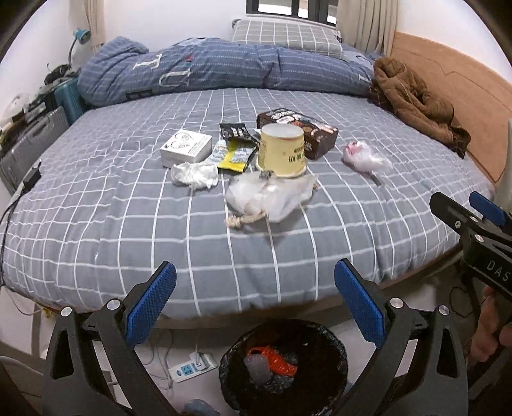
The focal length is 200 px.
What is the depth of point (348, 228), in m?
0.237
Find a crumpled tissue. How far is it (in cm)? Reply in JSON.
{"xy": [195, 174], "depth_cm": 28.2}
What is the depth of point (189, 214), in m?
0.247
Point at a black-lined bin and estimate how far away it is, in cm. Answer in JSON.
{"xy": [283, 367], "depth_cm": 46.1}
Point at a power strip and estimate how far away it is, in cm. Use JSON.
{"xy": [192, 367], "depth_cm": 46.2}
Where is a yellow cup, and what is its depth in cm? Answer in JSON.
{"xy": [281, 150], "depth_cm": 27.5}
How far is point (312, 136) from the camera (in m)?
0.328
